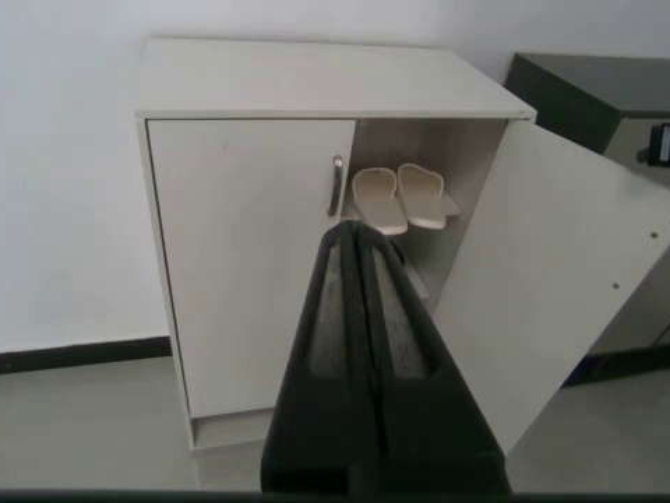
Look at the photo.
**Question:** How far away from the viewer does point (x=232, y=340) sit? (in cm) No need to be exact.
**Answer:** 67 centimeters from the camera.

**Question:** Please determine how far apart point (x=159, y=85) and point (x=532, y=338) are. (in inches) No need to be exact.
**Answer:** About 23 inches apart.

